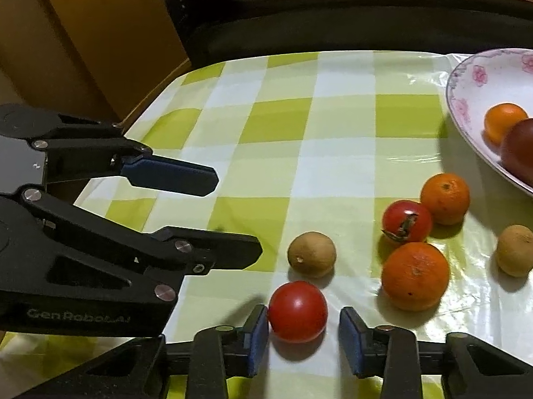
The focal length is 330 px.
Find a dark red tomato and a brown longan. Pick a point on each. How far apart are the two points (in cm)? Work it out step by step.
Dark red tomato: pixel (531, 151), depth ≈ 15.7 cm
Brown longan: pixel (311, 254), depth ≈ 17.3 cm
Difference in the image plane ≈ 14.1 cm
Depth difference = 17.3 - 15.7 = 1.6 cm
Straight-line distance = √(difference in the image plane² + depth difference²) = √(14.1² + 1.6²) = 14.2 cm
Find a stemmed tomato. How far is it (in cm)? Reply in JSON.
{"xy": [406, 221], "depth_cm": 16.4}
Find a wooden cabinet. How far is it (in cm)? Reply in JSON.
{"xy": [80, 21], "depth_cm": 45.9}
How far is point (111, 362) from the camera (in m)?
0.070
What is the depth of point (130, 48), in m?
0.599
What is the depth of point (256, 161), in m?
0.247
